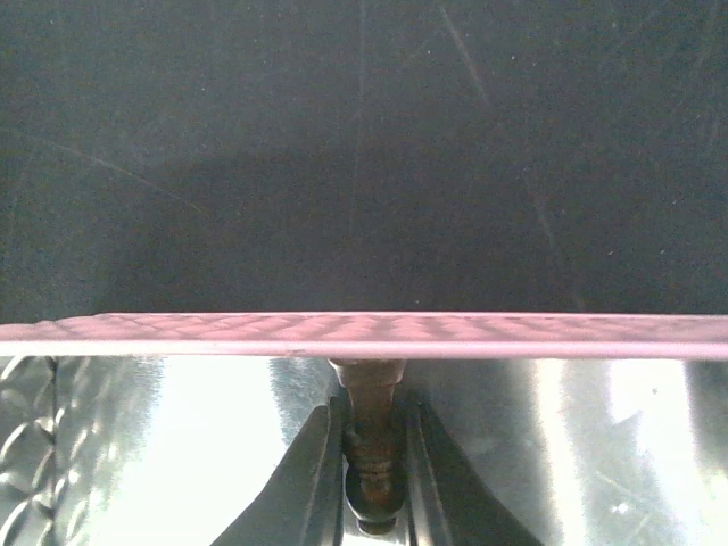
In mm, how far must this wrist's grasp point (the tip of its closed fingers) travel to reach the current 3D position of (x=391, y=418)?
8

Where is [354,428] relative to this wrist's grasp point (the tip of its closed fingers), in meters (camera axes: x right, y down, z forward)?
(-0.004, -0.003, -0.007)

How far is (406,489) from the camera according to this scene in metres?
0.089

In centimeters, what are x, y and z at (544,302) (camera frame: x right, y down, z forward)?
(4.1, 0.6, 9.9)

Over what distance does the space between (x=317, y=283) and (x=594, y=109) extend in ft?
0.242

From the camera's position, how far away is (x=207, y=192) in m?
0.107

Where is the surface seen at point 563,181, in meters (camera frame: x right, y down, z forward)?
(0.046, -0.021, 0.099)

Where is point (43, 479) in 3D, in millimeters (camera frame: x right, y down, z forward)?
(-72, 47, 101)

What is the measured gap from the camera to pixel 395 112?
0.338ft

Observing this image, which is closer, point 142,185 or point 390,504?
point 390,504

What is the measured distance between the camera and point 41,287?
0.361 feet

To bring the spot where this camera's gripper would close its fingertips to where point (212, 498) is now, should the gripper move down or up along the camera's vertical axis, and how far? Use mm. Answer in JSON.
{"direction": "down", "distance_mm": 19}

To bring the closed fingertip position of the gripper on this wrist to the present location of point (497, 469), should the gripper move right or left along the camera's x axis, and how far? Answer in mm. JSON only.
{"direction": "right", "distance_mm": 28}

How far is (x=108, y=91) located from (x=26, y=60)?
2.4cm

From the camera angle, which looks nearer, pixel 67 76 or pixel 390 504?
pixel 390 504

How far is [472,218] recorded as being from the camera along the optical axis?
10.1 cm

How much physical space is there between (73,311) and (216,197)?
4.6 cm

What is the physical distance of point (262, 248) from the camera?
0.105 meters

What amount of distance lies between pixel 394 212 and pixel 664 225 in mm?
60

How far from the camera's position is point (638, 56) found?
0.098 metres

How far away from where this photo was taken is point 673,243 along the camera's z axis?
9.7 centimetres

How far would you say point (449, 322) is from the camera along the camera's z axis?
0.093m

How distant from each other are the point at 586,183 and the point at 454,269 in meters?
0.035

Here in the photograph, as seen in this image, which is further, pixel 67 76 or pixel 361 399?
pixel 67 76

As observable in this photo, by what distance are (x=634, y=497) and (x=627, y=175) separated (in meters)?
0.070
